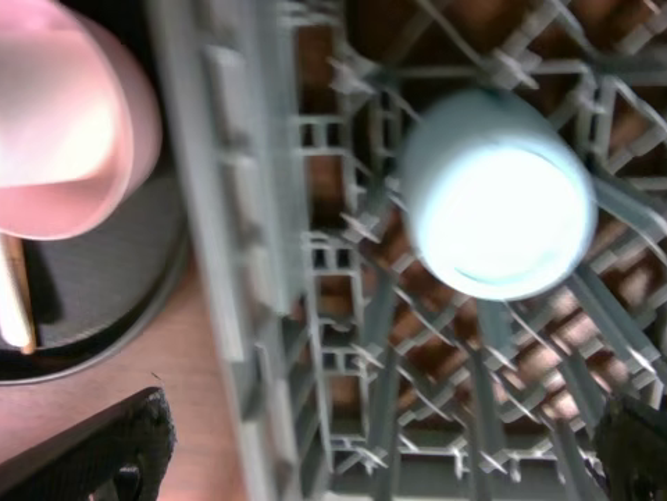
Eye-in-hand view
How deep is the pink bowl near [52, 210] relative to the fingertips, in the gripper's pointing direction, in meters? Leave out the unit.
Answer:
0.146
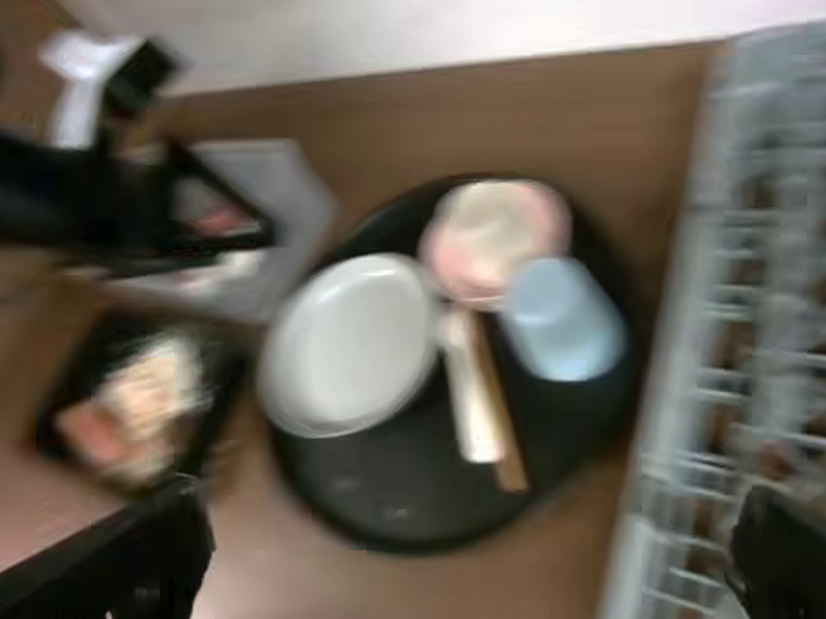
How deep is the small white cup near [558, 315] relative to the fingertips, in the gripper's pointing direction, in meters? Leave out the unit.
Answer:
0.271
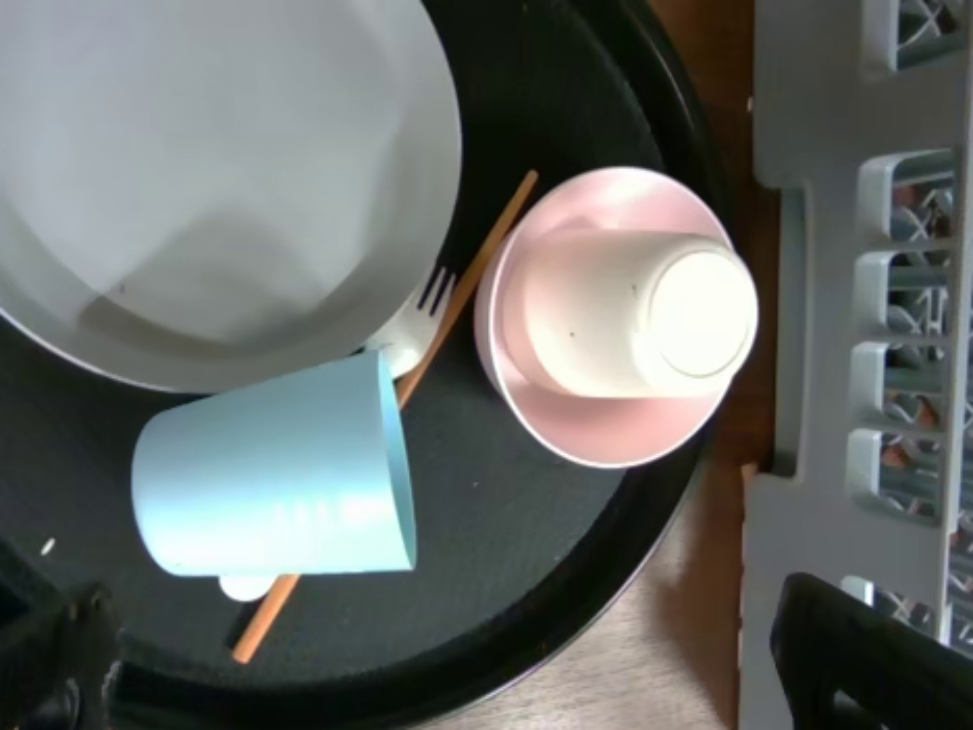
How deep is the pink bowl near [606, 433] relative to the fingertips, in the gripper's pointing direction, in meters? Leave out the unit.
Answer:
0.173
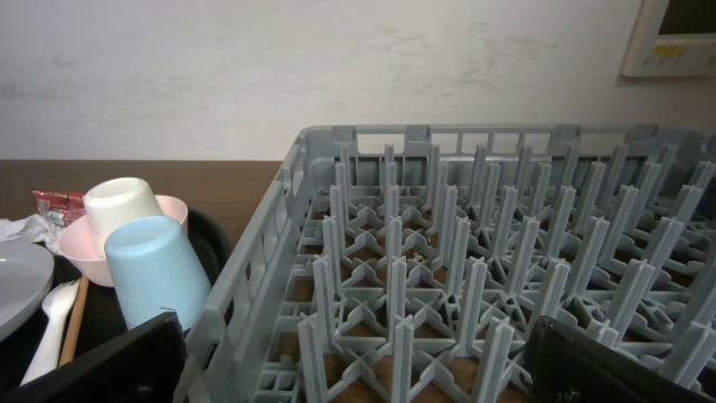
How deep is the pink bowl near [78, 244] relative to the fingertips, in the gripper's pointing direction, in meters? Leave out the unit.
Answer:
0.239
